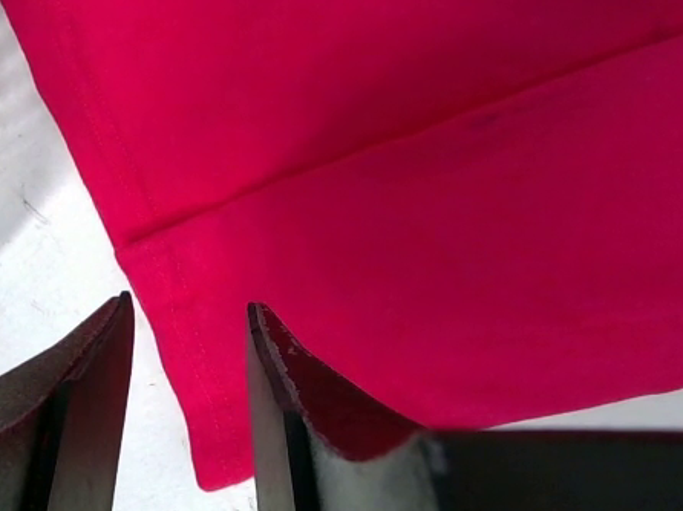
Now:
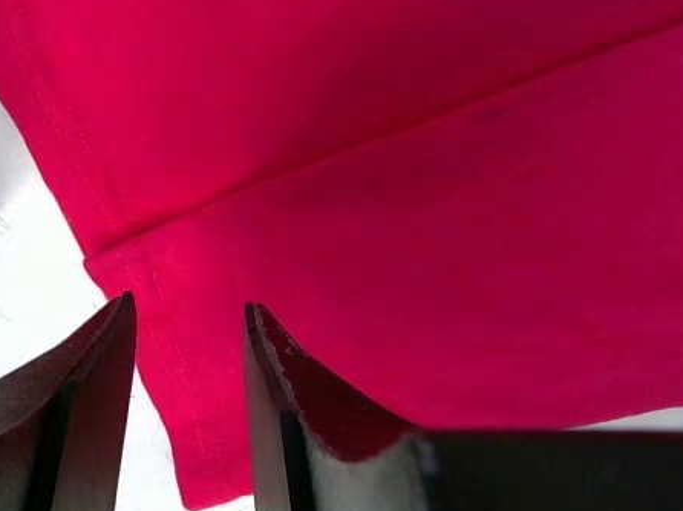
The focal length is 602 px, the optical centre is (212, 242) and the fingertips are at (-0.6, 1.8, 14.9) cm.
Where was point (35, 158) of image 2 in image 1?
[75, 158]
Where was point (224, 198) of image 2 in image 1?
[244, 195]
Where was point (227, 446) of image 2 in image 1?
[241, 429]
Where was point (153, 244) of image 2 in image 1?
[178, 237]
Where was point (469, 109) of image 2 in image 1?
[468, 117]
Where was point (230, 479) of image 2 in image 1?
[243, 460]
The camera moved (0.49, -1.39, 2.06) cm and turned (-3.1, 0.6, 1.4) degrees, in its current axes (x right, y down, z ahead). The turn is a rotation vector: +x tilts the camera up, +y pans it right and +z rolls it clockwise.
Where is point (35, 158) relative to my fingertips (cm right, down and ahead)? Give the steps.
Same point in image 1: (75, 158)
Lens distortion: small
With the camera's turn undone = (75, 158) rotated by (3.1, -0.6, -1.4) degrees = (65, 128)
Shift in x = 65 - 35 = 30 px
Pixels from centre = 65 - 212 = -147 px
Depth = (focal length · move right - pixels from centre · move ahead) / shift = (602 · 0.49 - (-147) · 2.06) / 30 = (294.98 - (-302.82)) / 30 = 597.8 / 30 = 19.9 cm
Right of the camera = (x - centre x) · depth / focal length = (35 - 212) · 19.9 / 602 = -5.9 cm
Down from the camera = (y - centre y) · depth / focal length = (158 - 242) · 19.9 / 602 = -2.8 cm
From the fingertips = (right, down, depth) - fingertips = (-5.9, -2.8, 19.9) - (-0.6, 1.8, 14.9) = (-5.3, -4.6, 5.0) cm
Is that point where the fingertips would close? no
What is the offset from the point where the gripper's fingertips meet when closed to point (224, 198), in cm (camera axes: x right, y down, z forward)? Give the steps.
Same point in image 1: (244, 195)
Lens distortion: small
With the camera's turn undone = (244, 195) rotated by (3.1, -0.6, -1.4) degrees = (236, 161)
Shift in y = 161 - 198 = -37 px
Pixels from centre = 161 - 242 = -81 px
Depth = (focal length · move down - pixels from centre · move ahead) / shift = (602 · (-1.39) - (-81) · 2.06) / (-37) = (-836.78 - (-166.86)) / (-37) = -669.92 / (-37) = 18.1 cm
Right of the camera = (x - centre x) · depth / focal length = (224 - 212) · 18.1 / 602 = 0.4 cm
Down from the camera = (y - centre y) · depth / focal length = (198 - 242) · 18.1 / 602 = -1.3 cm
From the fingertips = (right, down, depth) - fingertips = (0.4, -1.3, 18.1) - (-0.6, 1.8, 14.9) = (1.0, -3.1, 3.2) cm
Is that point where the fingertips would close? no
